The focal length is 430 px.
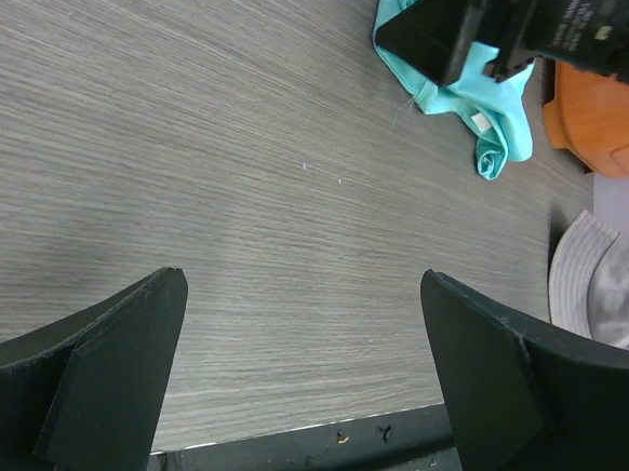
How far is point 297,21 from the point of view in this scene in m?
0.286

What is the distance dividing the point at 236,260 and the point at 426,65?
0.189 m

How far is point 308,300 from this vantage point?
0.286 metres

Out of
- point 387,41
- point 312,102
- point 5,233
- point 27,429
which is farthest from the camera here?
point 387,41

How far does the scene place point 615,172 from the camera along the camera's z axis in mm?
623

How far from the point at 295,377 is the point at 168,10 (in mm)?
230

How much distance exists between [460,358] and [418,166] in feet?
0.928

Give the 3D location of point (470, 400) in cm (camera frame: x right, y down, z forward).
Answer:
(3.9, 4.1, 10.7)

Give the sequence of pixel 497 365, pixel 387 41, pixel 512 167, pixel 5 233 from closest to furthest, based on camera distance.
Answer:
pixel 497 365, pixel 5 233, pixel 387 41, pixel 512 167

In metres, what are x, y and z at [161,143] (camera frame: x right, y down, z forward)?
(-0.080, -0.049, 0.221)

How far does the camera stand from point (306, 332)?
0.284m

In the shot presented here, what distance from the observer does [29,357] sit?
0.239 feet

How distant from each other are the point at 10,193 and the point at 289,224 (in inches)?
5.92

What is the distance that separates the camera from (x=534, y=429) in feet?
0.253

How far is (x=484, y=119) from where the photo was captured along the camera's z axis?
408 mm

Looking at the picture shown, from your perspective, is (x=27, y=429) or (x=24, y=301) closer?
(x=27, y=429)

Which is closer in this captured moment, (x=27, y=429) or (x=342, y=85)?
(x=27, y=429)

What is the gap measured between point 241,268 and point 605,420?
0.689 feet

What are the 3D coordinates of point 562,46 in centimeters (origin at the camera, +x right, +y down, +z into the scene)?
(15.2, -11.6, 25.7)

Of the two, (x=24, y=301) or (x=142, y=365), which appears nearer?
(x=142, y=365)

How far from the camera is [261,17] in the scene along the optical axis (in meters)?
0.265

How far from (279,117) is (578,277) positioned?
0.489 m

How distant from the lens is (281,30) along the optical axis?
0.276 m
